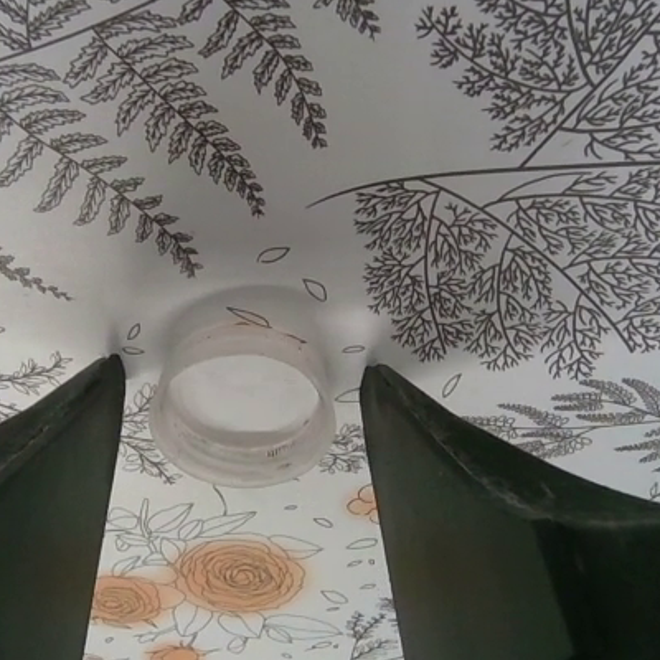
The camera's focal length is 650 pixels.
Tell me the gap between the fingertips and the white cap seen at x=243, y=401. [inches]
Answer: 0.4 inches
